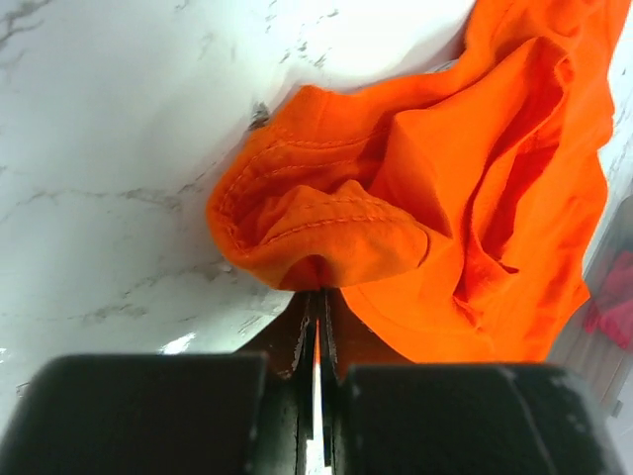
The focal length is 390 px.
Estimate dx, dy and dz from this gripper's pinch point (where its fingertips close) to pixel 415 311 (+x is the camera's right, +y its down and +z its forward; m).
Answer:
(0.051, 0.019, 0.053)

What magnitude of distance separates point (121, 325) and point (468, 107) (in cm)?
15.9

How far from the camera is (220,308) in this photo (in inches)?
5.21

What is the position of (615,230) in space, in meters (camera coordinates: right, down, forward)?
(0.479, -0.015, 0.625)

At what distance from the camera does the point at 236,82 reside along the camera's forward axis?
0.11 meters

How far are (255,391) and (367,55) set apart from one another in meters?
0.14

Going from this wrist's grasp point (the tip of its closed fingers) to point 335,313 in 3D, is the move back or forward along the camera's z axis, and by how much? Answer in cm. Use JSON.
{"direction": "back", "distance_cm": 4.4}

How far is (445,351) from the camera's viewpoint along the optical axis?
0.787 feet

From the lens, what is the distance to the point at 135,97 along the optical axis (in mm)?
94

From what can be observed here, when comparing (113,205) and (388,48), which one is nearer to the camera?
(113,205)

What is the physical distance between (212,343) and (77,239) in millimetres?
58

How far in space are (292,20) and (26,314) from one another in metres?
0.11

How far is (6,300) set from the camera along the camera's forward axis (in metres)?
0.09

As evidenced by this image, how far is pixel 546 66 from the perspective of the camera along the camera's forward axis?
0.19 meters

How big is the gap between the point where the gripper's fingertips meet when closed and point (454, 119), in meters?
0.09

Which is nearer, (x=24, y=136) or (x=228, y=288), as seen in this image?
(x=24, y=136)

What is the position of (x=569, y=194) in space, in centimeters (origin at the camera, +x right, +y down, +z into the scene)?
(23.4, -4.2, 36.4)

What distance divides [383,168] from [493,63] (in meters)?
0.09

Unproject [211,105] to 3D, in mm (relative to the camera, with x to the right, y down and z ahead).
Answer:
(-31, -37, 108)

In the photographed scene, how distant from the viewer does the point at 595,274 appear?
63.6 centimetres

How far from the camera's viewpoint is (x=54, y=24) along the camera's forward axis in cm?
8.0

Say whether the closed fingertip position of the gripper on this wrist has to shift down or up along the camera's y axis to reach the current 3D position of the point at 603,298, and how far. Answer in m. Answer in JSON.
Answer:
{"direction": "down", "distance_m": 0.092}

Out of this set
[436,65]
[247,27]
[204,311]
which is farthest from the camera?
[436,65]

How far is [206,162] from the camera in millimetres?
112

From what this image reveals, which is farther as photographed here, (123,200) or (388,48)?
(388,48)

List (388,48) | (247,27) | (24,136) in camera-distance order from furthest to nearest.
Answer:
1. (388,48)
2. (247,27)
3. (24,136)

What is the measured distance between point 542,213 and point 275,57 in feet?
0.98
